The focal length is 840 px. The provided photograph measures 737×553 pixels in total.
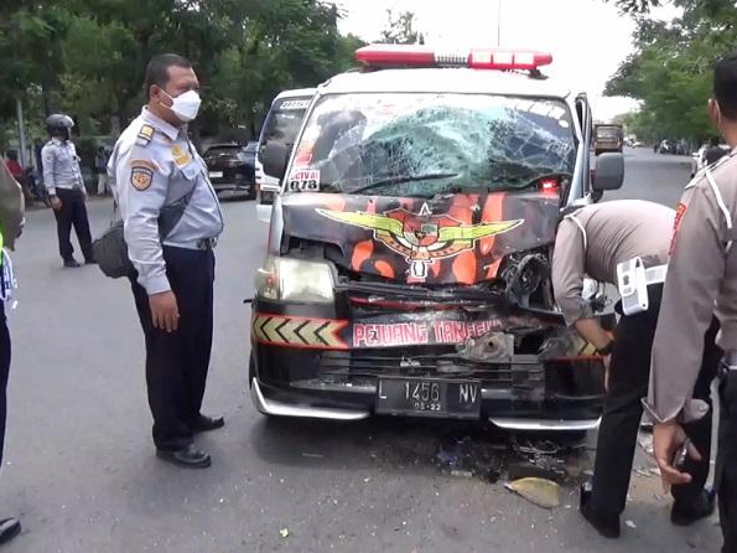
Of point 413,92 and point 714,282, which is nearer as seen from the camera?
point 714,282

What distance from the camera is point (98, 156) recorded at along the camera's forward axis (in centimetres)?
2519

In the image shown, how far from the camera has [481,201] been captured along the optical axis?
434 cm

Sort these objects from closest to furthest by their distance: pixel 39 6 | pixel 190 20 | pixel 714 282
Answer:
pixel 714 282 < pixel 39 6 < pixel 190 20

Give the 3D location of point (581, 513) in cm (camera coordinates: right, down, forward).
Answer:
(93, 103, 361)

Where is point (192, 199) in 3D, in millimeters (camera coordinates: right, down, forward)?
(-822, -363, 3982)

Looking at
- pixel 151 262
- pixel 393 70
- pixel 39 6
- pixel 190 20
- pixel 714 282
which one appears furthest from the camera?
pixel 190 20

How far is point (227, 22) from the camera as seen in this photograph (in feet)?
84.6

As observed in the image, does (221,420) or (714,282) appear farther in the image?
(221,420)

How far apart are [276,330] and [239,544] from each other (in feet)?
3.50

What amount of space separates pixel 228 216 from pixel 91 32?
39.9 ft

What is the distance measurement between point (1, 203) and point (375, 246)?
166 centimetres

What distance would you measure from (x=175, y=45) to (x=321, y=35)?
6.31m

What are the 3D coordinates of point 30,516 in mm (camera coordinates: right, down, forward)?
(-1442, 1024, 3667)

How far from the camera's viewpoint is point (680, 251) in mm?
2163

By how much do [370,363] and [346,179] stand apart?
1.23 metres

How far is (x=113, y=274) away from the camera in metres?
3.97

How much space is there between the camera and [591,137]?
558cm

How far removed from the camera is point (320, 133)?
16.7ft

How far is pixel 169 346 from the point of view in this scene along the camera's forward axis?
13.2ft

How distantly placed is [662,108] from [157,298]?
3600cm

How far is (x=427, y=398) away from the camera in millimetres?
3854

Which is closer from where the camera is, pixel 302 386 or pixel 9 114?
pixel 302 386
